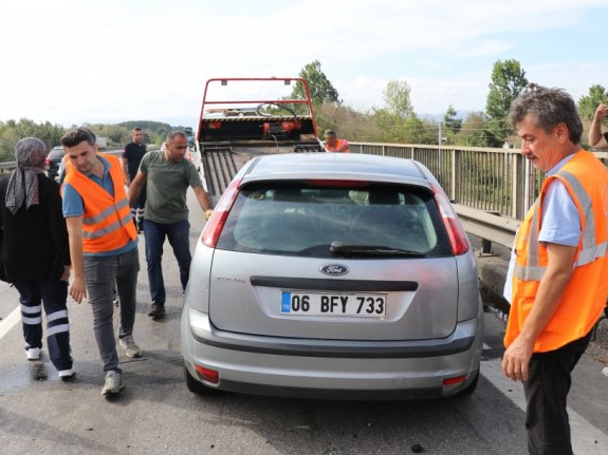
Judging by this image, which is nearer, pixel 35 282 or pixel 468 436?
pixel 468 436

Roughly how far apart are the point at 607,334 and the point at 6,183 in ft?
15.7

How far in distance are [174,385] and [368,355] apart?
171cm

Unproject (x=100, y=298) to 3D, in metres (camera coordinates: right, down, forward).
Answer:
(-1.41, 0.49, 4.68)

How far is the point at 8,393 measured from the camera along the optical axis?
458 centimetres

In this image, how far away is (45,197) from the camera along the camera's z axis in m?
4.74

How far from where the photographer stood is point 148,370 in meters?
4.99

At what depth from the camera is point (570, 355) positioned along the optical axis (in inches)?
103

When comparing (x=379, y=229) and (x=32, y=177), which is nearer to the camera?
(x=379, y=229)

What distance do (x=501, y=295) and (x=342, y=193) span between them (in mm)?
3504

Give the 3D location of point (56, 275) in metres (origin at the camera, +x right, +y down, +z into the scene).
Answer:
(-1.78, 0.34, 4.86)

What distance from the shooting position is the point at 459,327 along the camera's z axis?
3658 mm

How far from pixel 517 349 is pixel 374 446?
142 centimetres

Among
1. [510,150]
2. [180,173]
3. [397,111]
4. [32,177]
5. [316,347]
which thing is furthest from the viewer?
[397,111]

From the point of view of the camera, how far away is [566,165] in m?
2.56

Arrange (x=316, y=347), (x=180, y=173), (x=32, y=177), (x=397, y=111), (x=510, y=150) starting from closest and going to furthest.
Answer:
(x=316, y=347)
(x=32, y=177)
(x=180, y=173)
(x=510, y=150)
(x=397, y=111)

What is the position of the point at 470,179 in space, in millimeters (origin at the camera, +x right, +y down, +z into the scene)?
(2584, -741, 10478)

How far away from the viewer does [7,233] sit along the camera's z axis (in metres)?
4.75

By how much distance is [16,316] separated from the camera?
6.63m

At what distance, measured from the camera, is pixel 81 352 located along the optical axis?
18.0 feet

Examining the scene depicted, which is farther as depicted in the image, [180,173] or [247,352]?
[180,173]

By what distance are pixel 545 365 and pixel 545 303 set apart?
29cm

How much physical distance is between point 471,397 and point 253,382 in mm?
1558
